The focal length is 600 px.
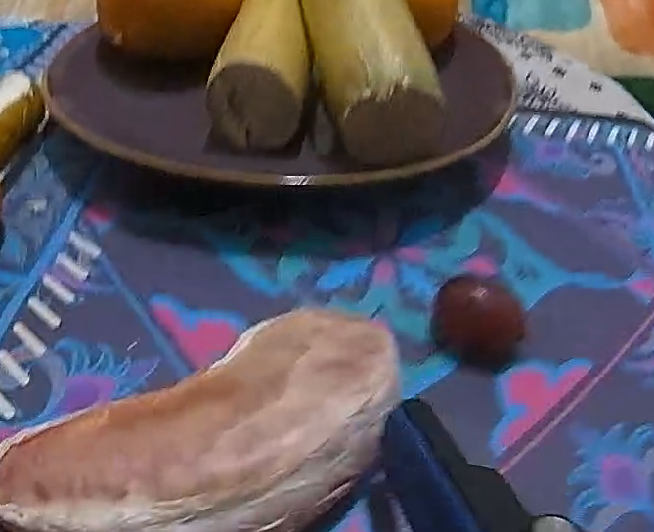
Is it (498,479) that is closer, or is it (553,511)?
(498,479)

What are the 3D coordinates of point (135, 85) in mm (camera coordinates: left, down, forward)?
(79, -77, 239)

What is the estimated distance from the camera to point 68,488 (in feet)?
0.342

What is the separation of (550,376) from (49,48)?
285 millimetres

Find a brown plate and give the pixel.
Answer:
(277, 170)

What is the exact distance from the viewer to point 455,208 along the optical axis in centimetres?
20.4

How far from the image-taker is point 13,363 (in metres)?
0.144

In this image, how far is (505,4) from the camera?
49.5 cm

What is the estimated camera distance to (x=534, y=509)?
130 mm

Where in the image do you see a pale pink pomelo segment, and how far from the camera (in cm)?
(198,468), 10.8 cm

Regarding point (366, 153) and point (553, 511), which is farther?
point (366, 153)

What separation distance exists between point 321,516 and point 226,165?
0.388 ft

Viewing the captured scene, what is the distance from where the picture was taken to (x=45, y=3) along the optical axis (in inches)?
18.15

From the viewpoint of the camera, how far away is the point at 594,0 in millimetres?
482

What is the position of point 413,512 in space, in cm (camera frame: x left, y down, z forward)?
(-1.7, 4.3, 10.0)

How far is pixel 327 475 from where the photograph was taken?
0.113m

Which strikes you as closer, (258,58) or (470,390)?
(470,390)

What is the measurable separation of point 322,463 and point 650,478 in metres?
0.092

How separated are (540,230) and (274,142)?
97 millimetres
